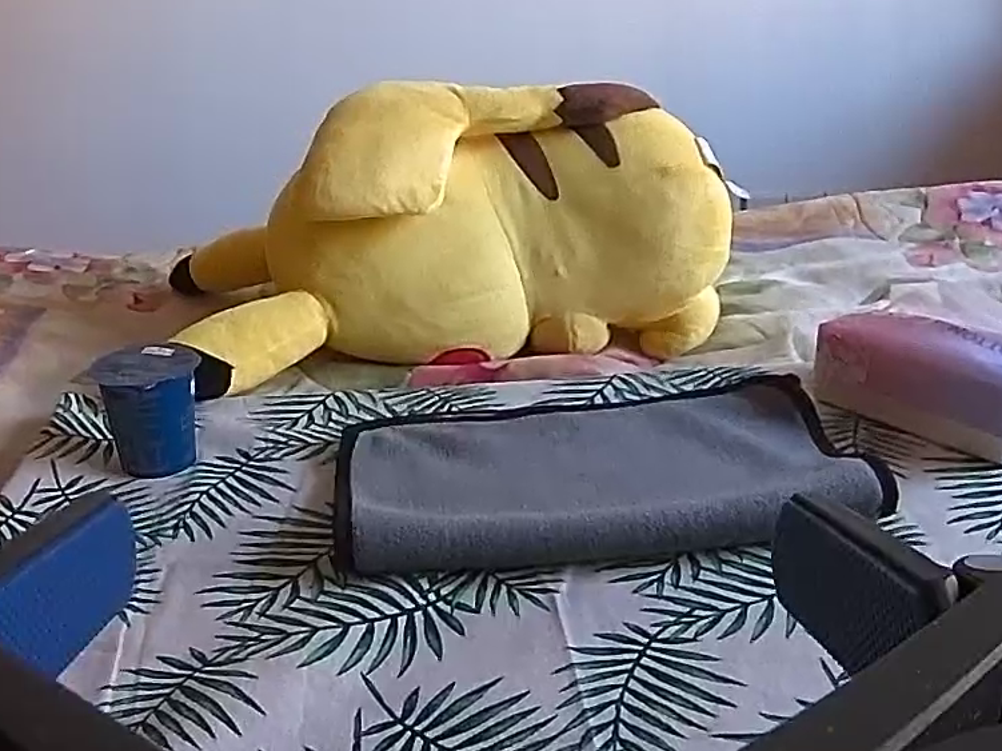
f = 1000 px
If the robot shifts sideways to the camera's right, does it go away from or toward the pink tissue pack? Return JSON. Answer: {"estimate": "toward"}
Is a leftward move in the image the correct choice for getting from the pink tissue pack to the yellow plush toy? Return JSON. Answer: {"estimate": "yes"}
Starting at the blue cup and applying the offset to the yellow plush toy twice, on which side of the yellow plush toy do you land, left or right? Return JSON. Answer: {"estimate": "right"}
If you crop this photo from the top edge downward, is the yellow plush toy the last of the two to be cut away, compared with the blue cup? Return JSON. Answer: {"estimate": "no"}
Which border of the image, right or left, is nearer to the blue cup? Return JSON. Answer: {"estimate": "left"}
